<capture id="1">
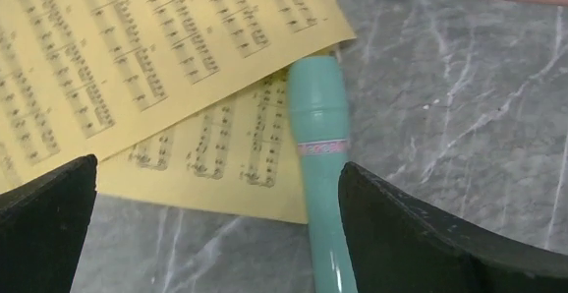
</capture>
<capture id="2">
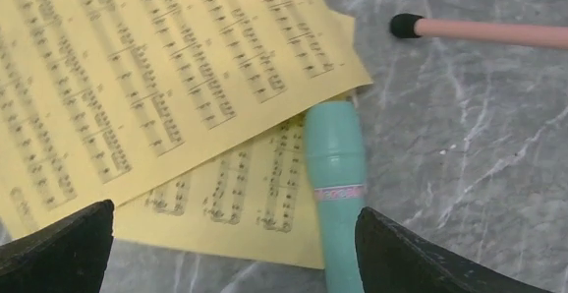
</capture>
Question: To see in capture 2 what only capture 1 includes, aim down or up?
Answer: down

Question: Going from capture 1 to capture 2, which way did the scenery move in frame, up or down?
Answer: down

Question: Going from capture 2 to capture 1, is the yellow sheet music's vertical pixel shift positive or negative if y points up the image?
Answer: positive

